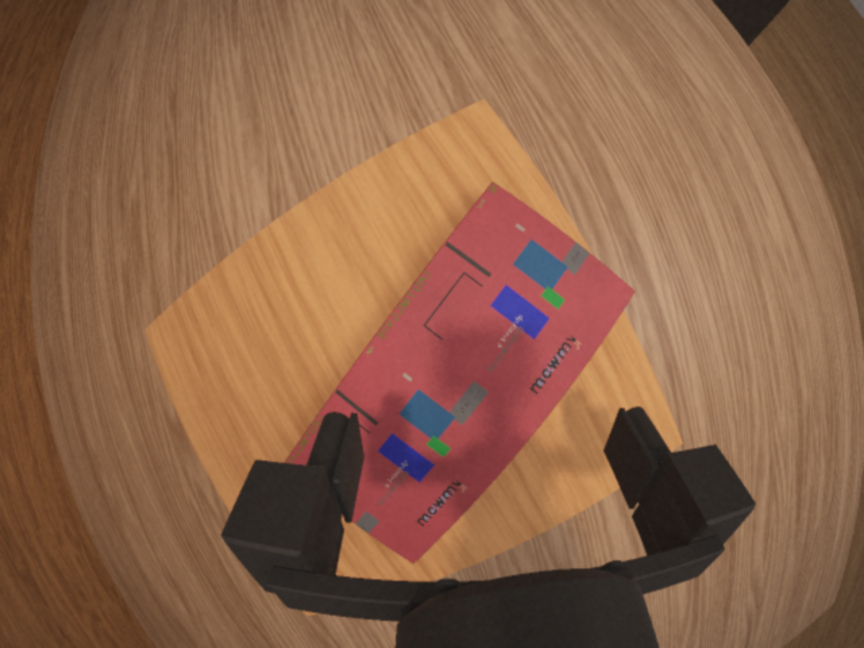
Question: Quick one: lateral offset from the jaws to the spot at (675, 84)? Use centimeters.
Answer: My estimate is 18.7 centimeters right.

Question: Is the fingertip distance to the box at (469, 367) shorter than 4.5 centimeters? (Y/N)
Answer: N.

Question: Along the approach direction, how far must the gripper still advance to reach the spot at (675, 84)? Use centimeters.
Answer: 19.9 centimeters along the approach axis.

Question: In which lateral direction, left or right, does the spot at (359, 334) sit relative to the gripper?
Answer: Left, I think.

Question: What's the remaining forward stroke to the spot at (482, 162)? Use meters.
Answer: The spot at (482, 162): 0.167 meters.

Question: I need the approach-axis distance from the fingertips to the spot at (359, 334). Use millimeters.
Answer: Roughly 119 millimeters ahead of the tips.

